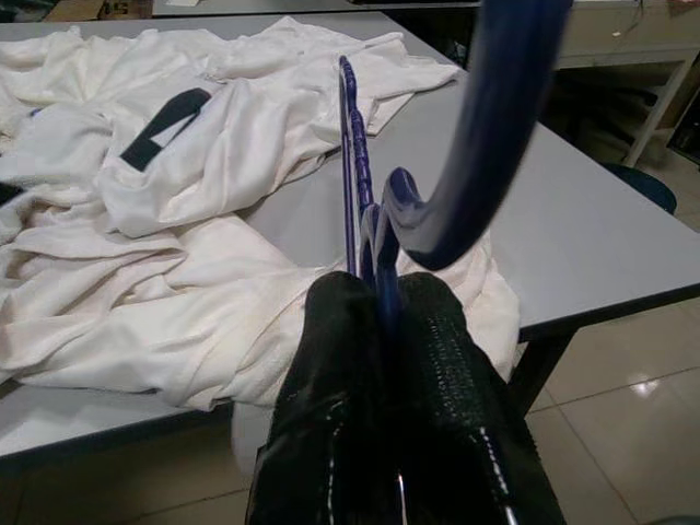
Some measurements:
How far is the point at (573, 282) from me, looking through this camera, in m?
about 0.300 metres
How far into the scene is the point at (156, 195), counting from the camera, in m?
about 0.279 metres
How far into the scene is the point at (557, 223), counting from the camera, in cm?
about 35.0 centimetres
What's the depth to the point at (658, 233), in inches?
about 13.7 inches
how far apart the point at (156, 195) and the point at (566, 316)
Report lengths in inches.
about 10.5 inches
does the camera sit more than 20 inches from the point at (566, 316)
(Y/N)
N
